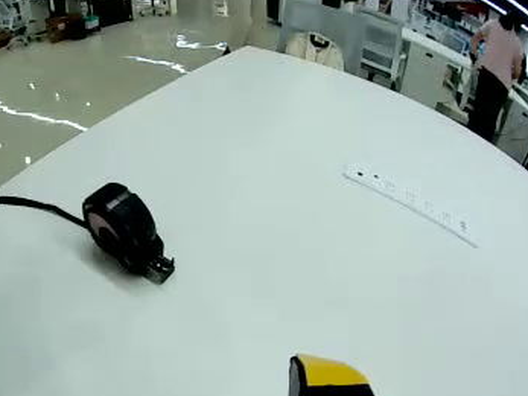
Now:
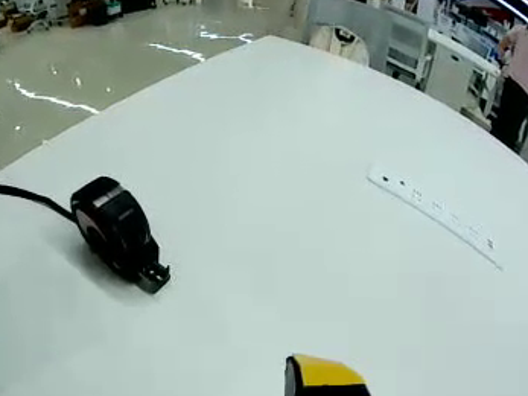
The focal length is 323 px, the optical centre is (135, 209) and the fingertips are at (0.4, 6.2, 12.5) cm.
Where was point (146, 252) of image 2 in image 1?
[153, 247]
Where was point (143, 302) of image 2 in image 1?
[152, 293]
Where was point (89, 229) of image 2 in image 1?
[101, 230]
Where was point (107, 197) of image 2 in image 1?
[117, 200]
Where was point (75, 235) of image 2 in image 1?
[84, 238]
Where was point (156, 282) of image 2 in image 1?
[163, 273]
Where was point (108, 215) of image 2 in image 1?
[120, 216]
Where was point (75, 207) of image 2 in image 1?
[87, 211]
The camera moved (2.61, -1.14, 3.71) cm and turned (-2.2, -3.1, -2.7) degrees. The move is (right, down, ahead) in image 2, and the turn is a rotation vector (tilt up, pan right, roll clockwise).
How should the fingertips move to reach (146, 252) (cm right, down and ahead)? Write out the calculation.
Same point in image 1: (153, 247)
Lens distortion: small
Corrected for the turn = (153, 247) rotated by (2.2, 3.1, 2.7) degrees = (169, 236)
Shift in x = 169 - 146 = 23 px
Pixels from centre = 169 - 135 = 34 px
Depth = (focal length * move right - pixels from centre * move ahead) / shift = (323 * 2.61 - 34 * 3.71) / 23 = (843.03 - 126.14) / 23 = 716.89 / 23 = 31.2 cm
Right of the camera = (x - centre x) * depth / focal length = (146 - 135) * 31.2 / 323 = 1.1 cm
Down from the camera = (y - centre y) * depth / focal length = (252 - 209) * 31.2 / 323 = 4.2 cm
Offset = (right, down, depth) - fingertips = (1.1, 4.2, 31.2) - (0.4, 6.2, 12.5) = (0.7, -2.0, 18.7) cm
Is that point where the fingertips would close? no
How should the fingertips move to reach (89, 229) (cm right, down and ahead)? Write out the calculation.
Same point in image 1: (101, 230)
Lens distortion: small
Corrected for the turn = (101, 230) rotated by (2.2, 3.1, 2.7) degrees = (118, 216)
Shift in x = 118 - 89 = 29 px
Pixels from centre = 118 - 135 = -17 px
Depth = (focal length * move right - pixels from centre * move ahead) / shift = (323 * 2.61 - (-17) * 3.71) / 29 = (843.03 - (-63.07)) / 29 = 906.1 / 29 = 31.2 cm
Right of the camera = (x - centre x) * depth / focal length = (89 - 135) * 31.2 / 323 = -4.4 cm
Down from the camera = (y - centre y) * depth / focal length = (229 - 209) * 31.2 / 323 = 1.9 cm
Offset = (right, down, depth) - fingertips = (-4.4, 1.9, 31.2) - (0.4, 6.2, 12.5) = (-4.8, -4.3, 18.7) cm
Is that point where the fingertips would close? no
